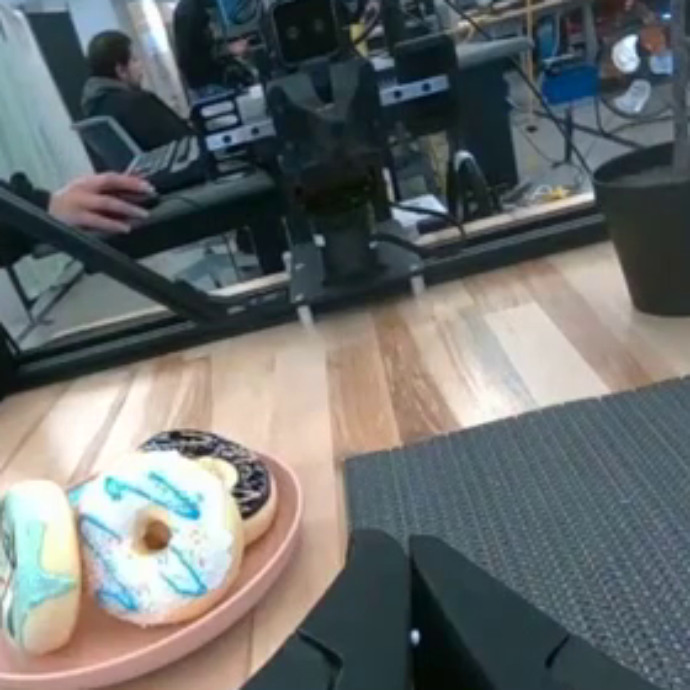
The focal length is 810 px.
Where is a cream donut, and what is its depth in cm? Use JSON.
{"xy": [158, 508], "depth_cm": 37.1}
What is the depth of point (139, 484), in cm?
37.2
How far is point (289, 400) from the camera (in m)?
0.59
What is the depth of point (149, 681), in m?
0.36
